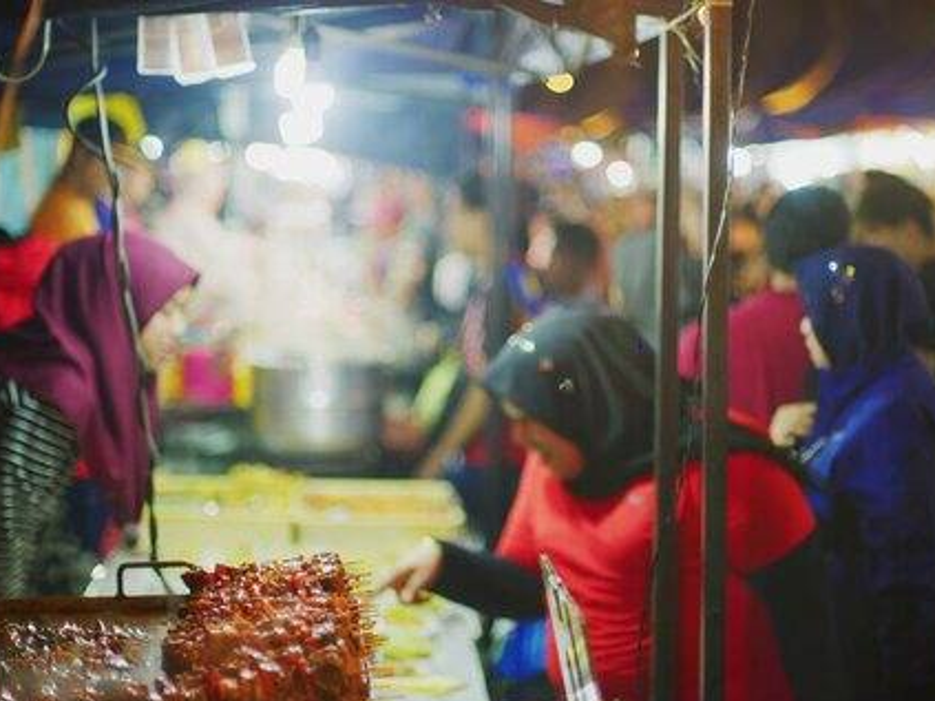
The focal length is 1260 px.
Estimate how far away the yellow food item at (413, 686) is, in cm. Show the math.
Edge pixels: (374, 687), (462, 685)
Physical size ≈ 33.6 cm
Apparent size = √((462 − 374)² + (687 − 685)²) = 88 px
Depth = focal length × physical size ÷ apparent size = 1260 × 33.6 ÷ 88 = 481.1 cm
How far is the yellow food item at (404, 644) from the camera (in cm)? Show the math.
Edge pixels: (378, 643), (432, 650)
Physical size ≈ 22.7 cm
Apparent size = √((432 − 378)² + (650 − 643)²) = 54 px
Depth = focal length × physical size ÷ apparent size = 1260 × 22.7 ÷ 54 = 529.7 cm
